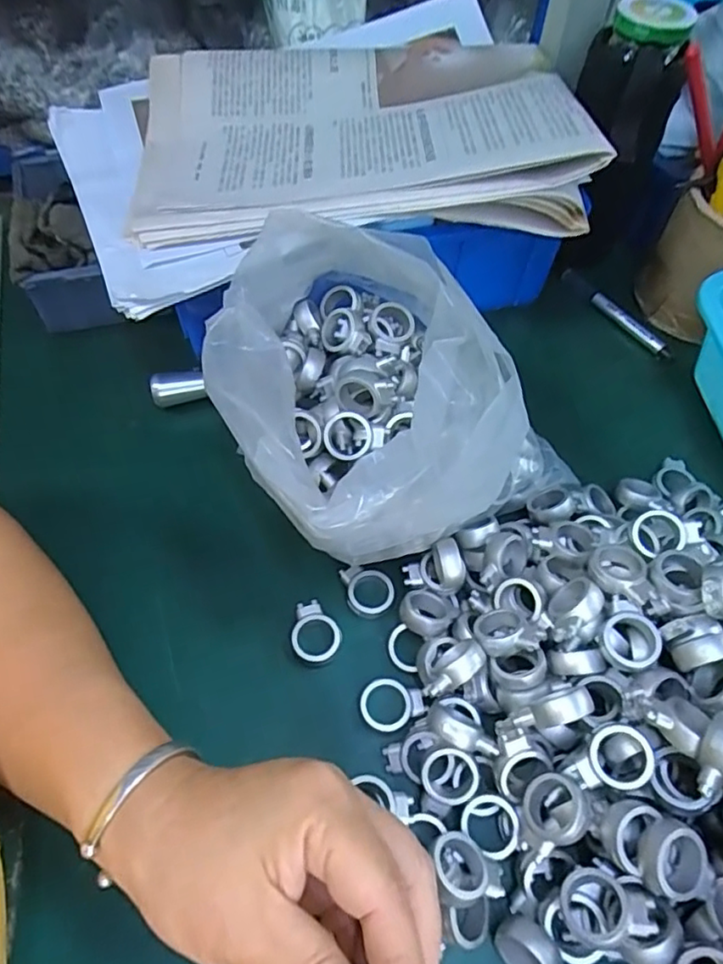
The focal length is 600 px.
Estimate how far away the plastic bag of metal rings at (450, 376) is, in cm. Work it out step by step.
Edge pixels: (273, 212), (444, 538)
Actual size: about 20.7 cm
Size in pixels = sqrt((444 - 273)^2 + (538 - 212)^2) = 368 px
Depth = focal length * actual size / size in pixels = 600 * 20.7 / 368 = 33.8 cm
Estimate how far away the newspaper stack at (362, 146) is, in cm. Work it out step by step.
Edge pixels: (138, 174), (616, 152)
Actual size: about 31.2 cm
Size in pixels = sqrt((616 - 138)^2 + (174 - 152)^2) = 479 px
Depth = focal length * actual size / size in pixels = 600 * 31.2 / 479 = 39.1 cm
